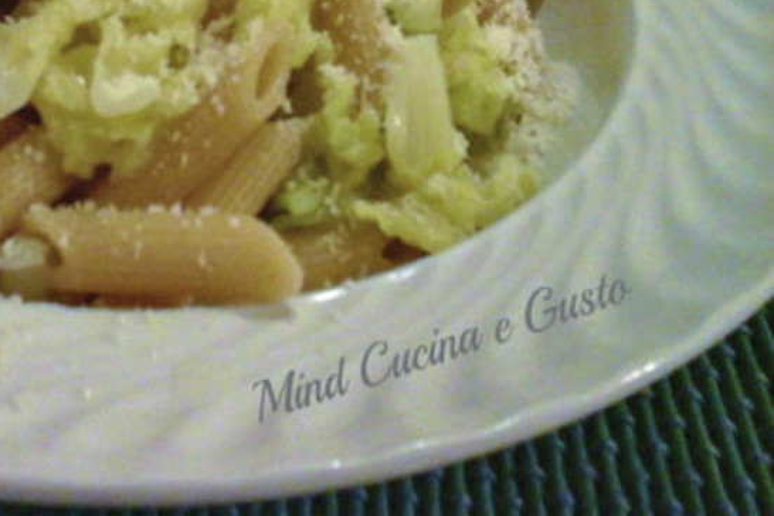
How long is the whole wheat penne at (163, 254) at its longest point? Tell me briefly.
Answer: At full length, the whole wheat penne at (163, 254) measures close to 4.3cm.
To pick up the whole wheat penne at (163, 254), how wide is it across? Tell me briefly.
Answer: From the image, the width of the whole wheat penne at (163, 254) is estimated at 1.3cm.
